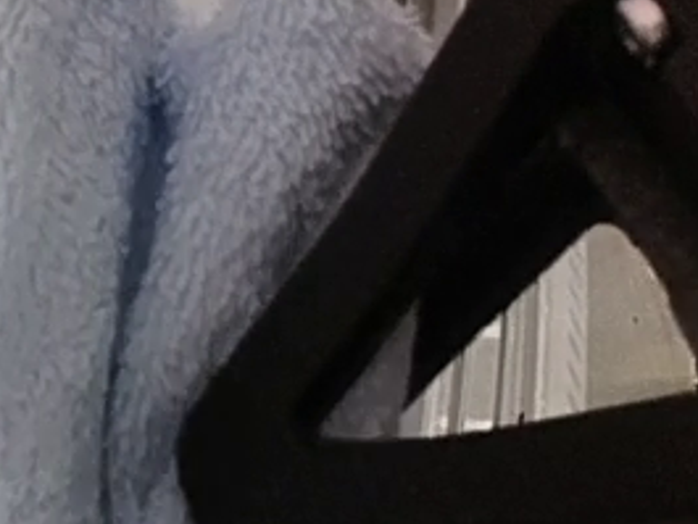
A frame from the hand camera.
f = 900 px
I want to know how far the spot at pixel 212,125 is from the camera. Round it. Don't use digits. Ten centimetres
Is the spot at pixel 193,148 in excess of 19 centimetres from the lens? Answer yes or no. No
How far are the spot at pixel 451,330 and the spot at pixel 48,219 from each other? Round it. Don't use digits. Five centimetres
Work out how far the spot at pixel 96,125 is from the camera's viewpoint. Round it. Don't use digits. Nine centimetres
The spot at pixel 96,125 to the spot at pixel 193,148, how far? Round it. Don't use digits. One centimetre
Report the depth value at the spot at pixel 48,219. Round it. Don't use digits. Nine centimetres
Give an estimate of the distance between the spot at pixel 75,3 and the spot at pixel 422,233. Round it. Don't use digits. Five centimetres
